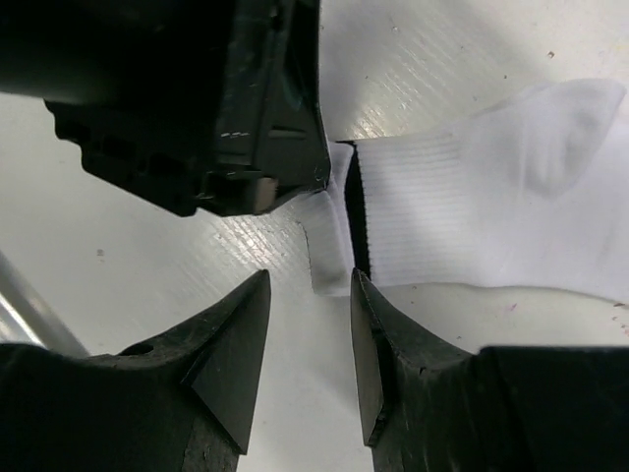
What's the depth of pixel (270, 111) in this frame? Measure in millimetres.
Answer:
96 millimetres
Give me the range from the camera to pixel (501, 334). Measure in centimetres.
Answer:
18.4 centimetres
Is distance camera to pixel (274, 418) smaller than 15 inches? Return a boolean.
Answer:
True
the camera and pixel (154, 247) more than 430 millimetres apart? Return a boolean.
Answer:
False
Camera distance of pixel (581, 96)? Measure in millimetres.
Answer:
174 millimetres
